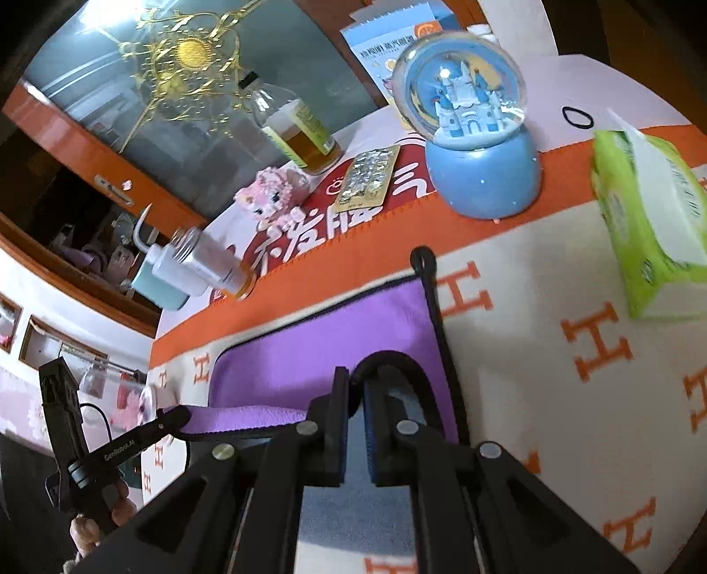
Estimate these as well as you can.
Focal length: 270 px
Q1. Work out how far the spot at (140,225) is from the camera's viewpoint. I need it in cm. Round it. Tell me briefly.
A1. About 32cm from the camera.

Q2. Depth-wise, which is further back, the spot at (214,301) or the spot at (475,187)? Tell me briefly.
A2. It's the spot at (214,301).

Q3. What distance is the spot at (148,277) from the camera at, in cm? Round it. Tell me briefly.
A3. Roughly 40cm.

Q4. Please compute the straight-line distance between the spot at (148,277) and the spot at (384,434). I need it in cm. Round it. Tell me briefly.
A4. approx 52cm

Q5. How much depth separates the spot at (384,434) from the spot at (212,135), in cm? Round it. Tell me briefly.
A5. Around 38cm deeper.

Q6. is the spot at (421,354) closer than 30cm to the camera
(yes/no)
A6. Yes

